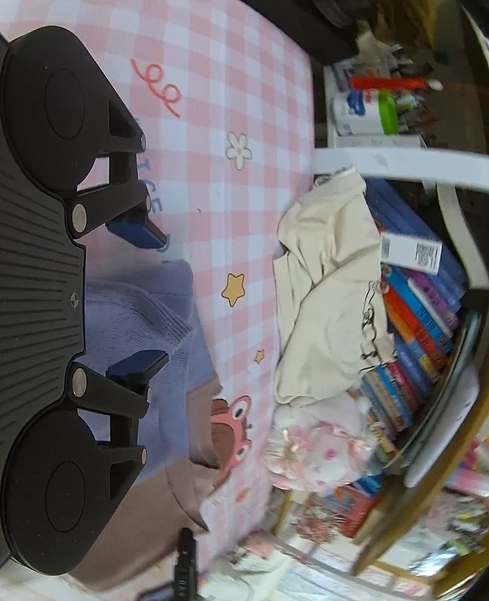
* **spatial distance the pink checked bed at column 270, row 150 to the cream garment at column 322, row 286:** 180 mm.
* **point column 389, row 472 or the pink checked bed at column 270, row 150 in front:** The pink checked bed at column 270, row 150.
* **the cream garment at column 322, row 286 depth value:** 349 mm.
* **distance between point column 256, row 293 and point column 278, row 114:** 220 mm.
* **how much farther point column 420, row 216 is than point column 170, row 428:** 140 mm.
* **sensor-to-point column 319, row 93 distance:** 346 mm.
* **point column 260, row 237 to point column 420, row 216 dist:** 287 mm.
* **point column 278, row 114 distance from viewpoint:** 277 mm.
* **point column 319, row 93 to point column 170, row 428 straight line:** 503 mm.
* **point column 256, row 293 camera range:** 318 mm.
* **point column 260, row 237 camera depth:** 301 mm.
